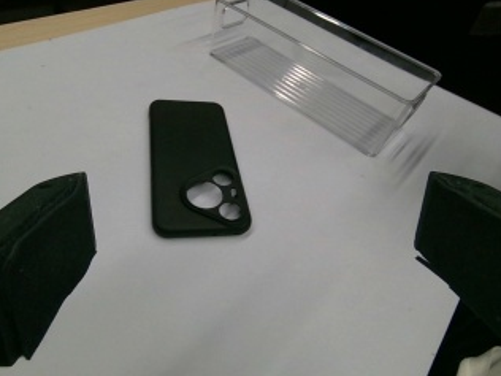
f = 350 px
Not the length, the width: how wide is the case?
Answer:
About 7.6 centimeters.
